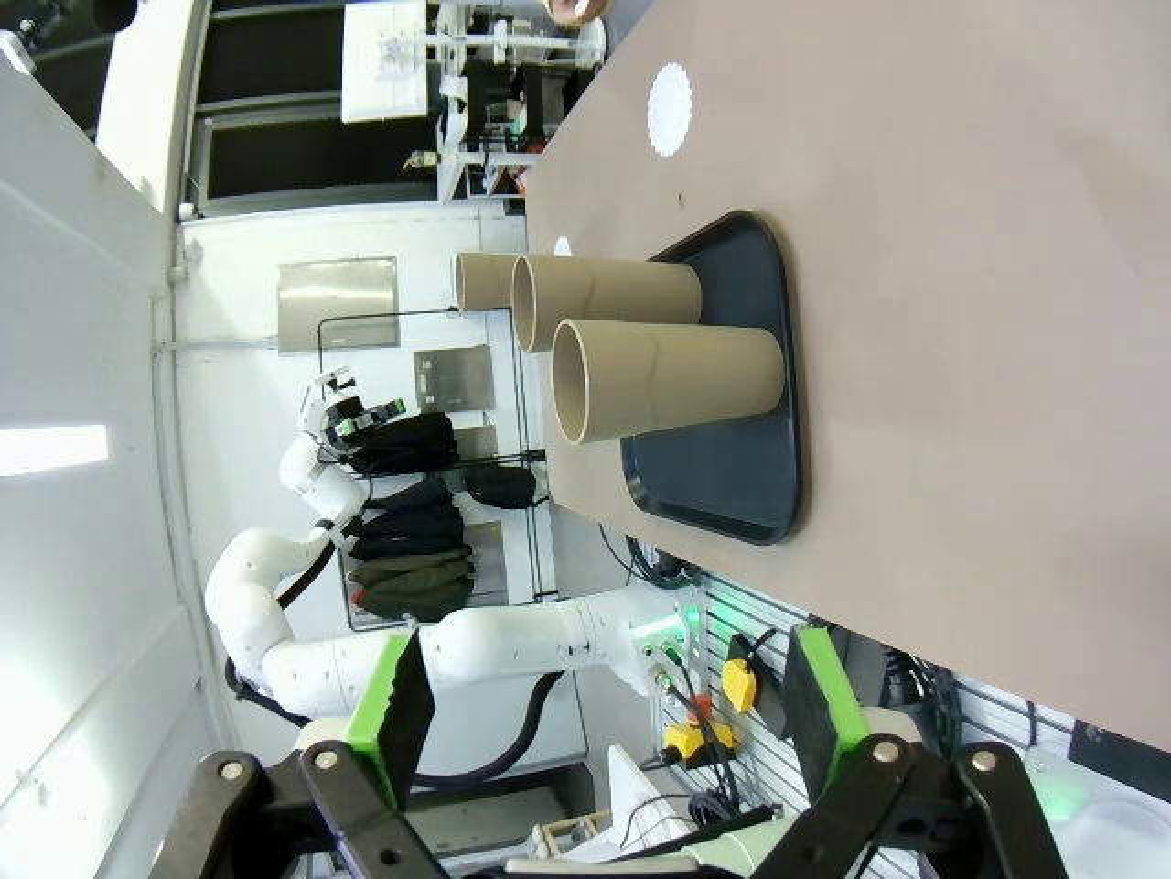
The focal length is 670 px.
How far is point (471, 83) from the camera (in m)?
2.822
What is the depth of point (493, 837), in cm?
445.2
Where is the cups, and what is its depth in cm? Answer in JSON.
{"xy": [668, 383], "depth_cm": 44.1}
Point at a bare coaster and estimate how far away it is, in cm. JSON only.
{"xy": [672, 110], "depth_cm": 58.8}
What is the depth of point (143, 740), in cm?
239.3
